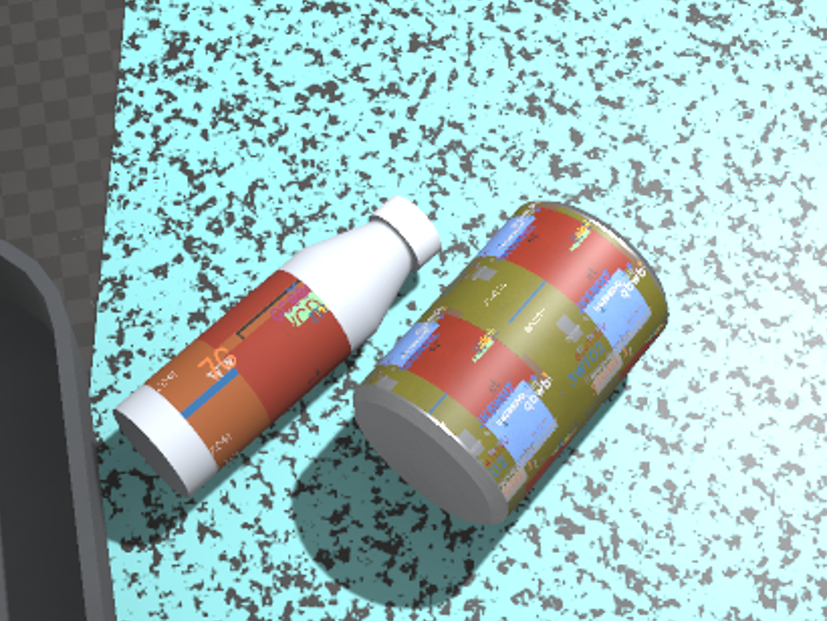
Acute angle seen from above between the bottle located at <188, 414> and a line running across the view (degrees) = 45
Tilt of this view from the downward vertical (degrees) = 25
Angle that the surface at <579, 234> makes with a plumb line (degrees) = 83
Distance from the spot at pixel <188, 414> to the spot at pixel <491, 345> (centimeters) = 12
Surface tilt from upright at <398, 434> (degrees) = 0
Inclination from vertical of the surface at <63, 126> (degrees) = 90
